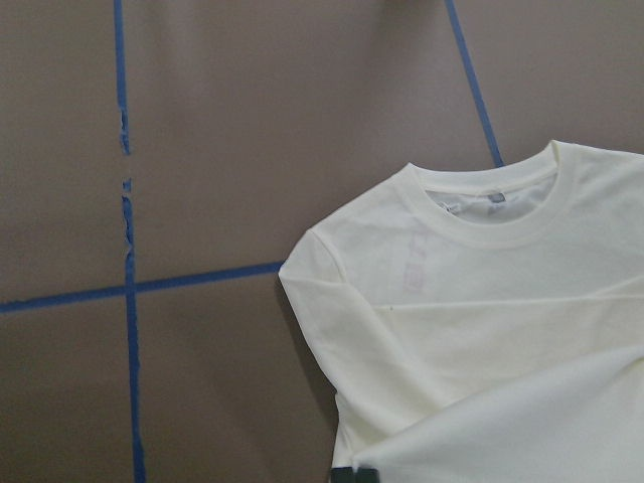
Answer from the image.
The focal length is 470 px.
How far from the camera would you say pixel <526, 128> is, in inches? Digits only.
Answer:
20.7
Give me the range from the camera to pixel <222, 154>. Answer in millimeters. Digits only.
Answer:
505
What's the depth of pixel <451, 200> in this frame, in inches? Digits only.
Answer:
19.3
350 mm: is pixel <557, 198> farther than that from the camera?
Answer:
yes
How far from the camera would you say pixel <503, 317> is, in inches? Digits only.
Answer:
17.9
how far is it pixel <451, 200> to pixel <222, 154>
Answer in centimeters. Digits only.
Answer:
24.8
